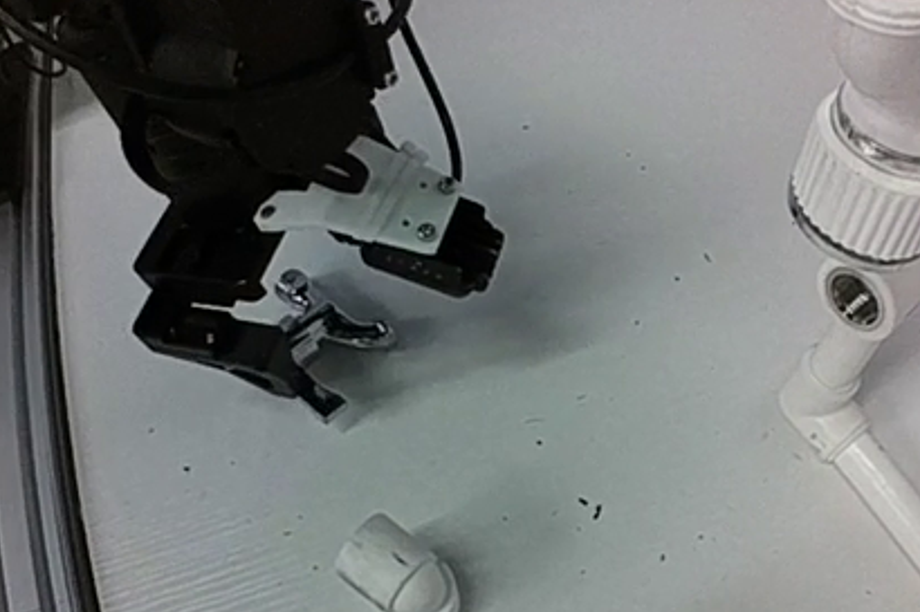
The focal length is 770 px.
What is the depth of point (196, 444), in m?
0.393
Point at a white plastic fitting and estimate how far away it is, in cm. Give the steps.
Pixel: (387, 566)
Edge pixels: (378, 606), (432, 552)
Apparent size = √((432 - 378)² + (606 - 552)²) = 76 px
Physical size ≈ 3.2 cm
Distance from the camera = focal length · physical size / apparent size = 770 · 3.2 / 76 = 32.4 cm
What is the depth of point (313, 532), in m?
0.373
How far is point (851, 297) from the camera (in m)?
0.272
